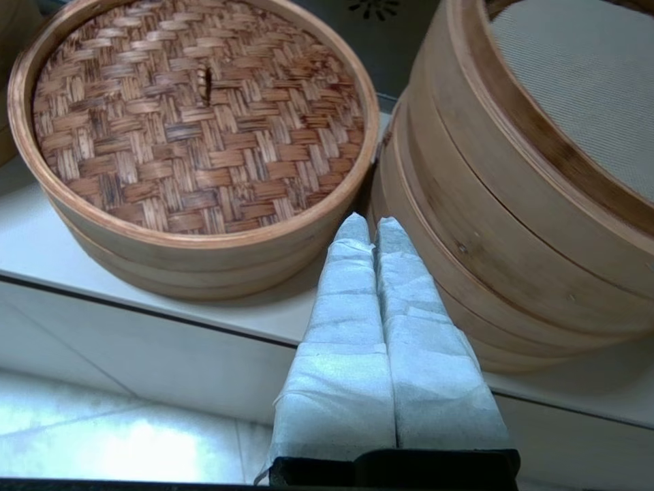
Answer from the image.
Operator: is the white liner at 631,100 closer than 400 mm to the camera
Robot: Yes.
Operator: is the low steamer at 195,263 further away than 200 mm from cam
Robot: Yes.
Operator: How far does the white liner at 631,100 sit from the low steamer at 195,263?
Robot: Straight line: 300 mm.
